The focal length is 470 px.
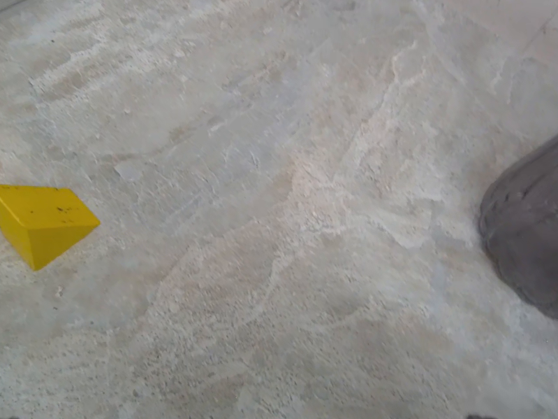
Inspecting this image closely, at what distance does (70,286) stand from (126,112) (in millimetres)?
115

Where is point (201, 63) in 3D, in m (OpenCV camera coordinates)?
(-0.059, -0.102, 0.338)

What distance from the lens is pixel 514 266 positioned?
1.009 ft

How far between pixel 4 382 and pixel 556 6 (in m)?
0.55

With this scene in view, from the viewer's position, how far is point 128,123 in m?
0.29

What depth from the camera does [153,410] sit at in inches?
8.49

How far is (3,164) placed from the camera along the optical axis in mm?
252

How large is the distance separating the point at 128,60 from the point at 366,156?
0.593ft

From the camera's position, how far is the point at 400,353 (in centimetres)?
26.7

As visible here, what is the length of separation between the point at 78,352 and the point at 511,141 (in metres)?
0.35

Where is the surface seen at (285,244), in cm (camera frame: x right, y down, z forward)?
(0.2, 1.9, 28.0)

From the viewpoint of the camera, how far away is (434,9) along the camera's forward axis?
1.547ft

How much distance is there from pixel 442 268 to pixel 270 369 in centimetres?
13.0

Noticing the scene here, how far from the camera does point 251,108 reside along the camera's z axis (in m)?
0.33

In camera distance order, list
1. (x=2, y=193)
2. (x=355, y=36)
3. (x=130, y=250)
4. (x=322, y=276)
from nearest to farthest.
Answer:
(x=2, y=193) < (x=130, y=250) < (x=322, y=276) < (x=355, y=36)

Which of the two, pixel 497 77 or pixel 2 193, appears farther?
pixel 497 77

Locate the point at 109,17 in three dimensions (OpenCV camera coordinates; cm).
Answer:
(-12.9, -13.5, 33.5)

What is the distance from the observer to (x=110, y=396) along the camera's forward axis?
0.21 meters

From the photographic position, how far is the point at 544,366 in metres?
0.29

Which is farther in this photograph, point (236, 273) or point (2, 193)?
point (236, 273)

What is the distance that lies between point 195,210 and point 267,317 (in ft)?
0.23

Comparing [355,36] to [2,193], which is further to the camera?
[355,36]

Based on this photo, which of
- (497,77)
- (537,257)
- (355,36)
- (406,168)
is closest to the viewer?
(537,257)
